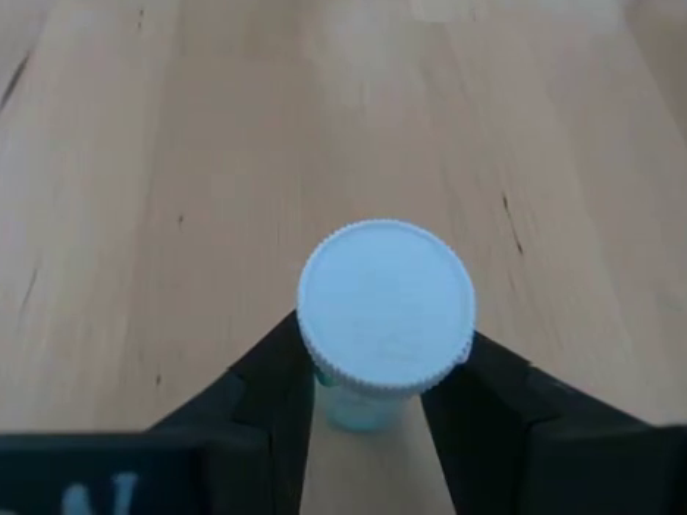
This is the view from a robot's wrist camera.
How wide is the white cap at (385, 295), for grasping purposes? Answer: 2.6 centimetres
